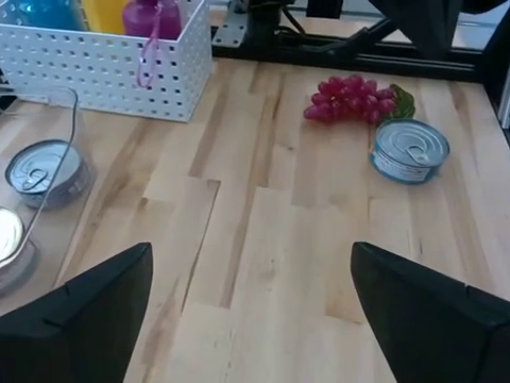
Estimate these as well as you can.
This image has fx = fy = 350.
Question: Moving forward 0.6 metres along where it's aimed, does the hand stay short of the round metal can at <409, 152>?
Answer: Nope

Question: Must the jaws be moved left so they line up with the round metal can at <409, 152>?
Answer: Nope

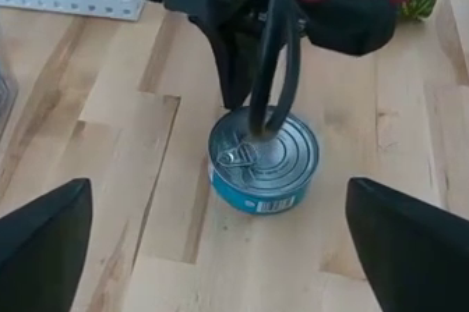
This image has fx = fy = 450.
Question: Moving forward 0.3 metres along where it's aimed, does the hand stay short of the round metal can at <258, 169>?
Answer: Nope

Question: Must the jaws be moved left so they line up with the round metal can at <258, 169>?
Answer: Nope

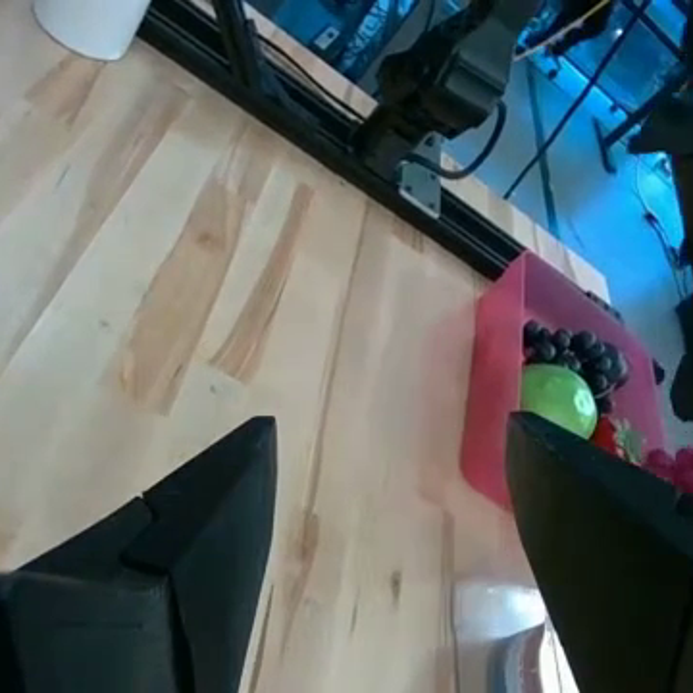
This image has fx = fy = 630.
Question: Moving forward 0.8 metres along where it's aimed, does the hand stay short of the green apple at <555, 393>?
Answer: Nope

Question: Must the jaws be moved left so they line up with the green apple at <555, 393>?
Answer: Nope

